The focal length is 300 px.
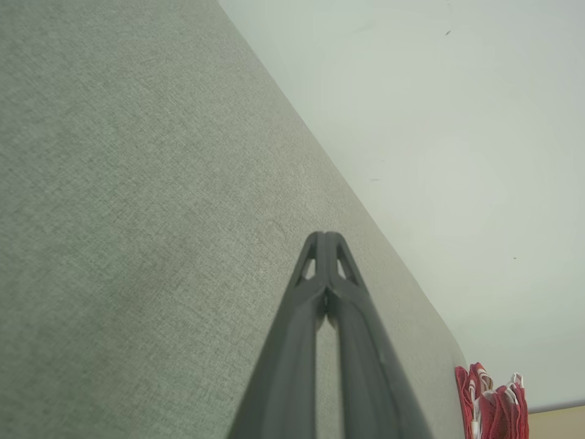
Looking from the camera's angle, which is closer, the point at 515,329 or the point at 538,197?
the point at 538,197

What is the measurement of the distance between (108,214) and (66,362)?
0.224 feet

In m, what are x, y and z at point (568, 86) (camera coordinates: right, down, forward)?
(0.498, -0.243, 0.488)

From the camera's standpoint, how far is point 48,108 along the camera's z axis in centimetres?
15.0

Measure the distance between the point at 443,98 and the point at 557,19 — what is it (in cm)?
20.4

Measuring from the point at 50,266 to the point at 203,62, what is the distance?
0.214 metres

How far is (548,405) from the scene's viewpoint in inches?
41.38

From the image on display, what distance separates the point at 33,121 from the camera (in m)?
0.143

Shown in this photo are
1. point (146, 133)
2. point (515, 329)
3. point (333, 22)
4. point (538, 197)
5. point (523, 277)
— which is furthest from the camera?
point (515, 329)

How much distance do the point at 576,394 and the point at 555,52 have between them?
1274 mm

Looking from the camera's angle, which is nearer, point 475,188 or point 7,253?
point 7,253

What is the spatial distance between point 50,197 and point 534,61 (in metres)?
0.690

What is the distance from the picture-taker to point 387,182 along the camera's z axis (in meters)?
0.665

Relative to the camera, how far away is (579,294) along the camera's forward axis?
0.739 m

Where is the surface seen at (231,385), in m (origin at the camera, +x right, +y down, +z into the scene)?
(-0.034, 0.094, 0.165)

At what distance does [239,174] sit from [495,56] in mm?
538

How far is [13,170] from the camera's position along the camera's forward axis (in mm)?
130

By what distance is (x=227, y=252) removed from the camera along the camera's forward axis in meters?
0.197

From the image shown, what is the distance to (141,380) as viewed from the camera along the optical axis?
13.5 centimetres

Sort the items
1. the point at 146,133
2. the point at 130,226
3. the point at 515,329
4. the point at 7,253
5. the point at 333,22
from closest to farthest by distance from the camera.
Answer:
the point at 7,253 < the point at 130,226 < the point at 146,133 < the point at 333,22 < the point at 515,329

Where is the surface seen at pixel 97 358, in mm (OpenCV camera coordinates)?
(-83, 60, 127)

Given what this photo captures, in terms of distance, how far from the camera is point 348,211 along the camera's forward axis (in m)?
0.396

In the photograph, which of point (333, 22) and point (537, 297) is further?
point (537, 297)
